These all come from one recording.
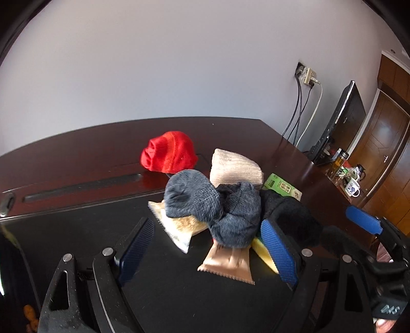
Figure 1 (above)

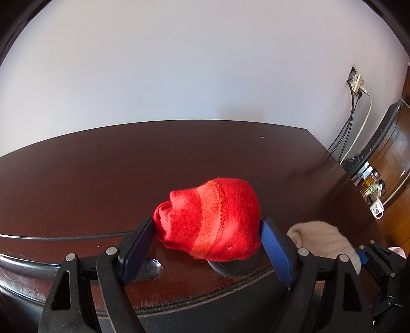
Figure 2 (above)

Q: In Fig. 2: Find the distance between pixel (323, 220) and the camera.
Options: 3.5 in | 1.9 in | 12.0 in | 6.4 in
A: 6.4 in
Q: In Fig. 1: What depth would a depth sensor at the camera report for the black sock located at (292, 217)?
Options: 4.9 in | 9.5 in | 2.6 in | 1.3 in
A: 4.9 in
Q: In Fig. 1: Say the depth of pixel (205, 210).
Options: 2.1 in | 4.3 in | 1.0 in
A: 4.3 in
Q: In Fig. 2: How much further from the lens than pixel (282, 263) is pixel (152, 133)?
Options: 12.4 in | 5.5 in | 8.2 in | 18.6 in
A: 5.5 in
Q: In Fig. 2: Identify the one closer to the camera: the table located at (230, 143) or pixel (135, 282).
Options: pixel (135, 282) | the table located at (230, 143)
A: pixel (135, 282)
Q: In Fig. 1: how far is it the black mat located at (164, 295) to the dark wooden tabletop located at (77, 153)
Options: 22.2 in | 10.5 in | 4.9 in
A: 10.5 in
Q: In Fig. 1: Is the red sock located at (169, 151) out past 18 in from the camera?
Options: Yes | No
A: No
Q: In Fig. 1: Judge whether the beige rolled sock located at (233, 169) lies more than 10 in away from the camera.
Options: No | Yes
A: No
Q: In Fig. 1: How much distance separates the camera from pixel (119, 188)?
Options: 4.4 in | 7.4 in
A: 7.4 in
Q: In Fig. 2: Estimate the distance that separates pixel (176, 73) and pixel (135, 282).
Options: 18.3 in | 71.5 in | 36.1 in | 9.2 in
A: 9.2 in
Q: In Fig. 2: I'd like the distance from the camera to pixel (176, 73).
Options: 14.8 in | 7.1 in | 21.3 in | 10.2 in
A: 7.1 in
